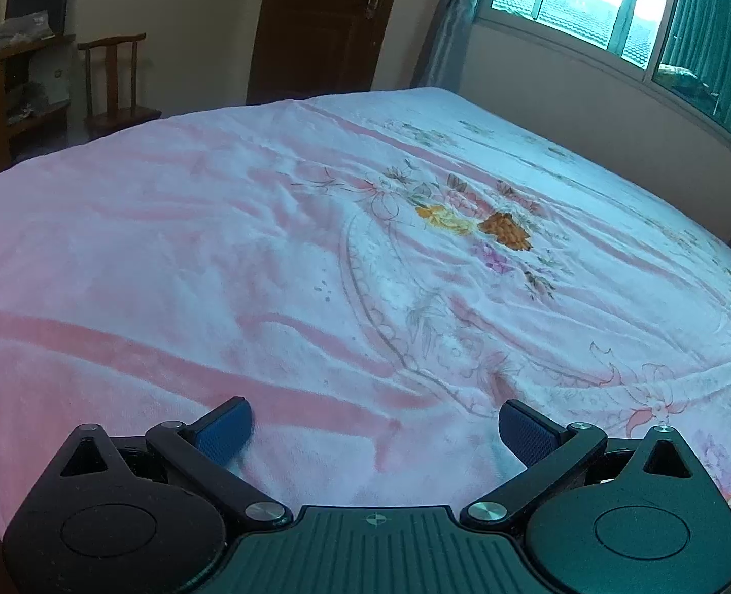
What is the distance between the camera and the surface at (139, 447) (metres)? Tell me briefly. Answer: Maybe 0.081 metres.
How far off is the surface at (403, 136) from whoever took this picture (metres)? Tell me briefly. Answer: Estimated at 0.529 metres.
Going by depth from the camera, is the surface at (236, 8) the nearer one relative to the surface at (396, 196)? Reply YES or NO. Answer: NO.
how far away is the surface at (685, 413) from the camera in this shot
(in metres) Tell me briefly. Answer: About 0.186 metres from the camera.
What depth does the camera see the surface at (186, 220) at (metres)? Tell me briefly. Answer: About 0.236 metres.
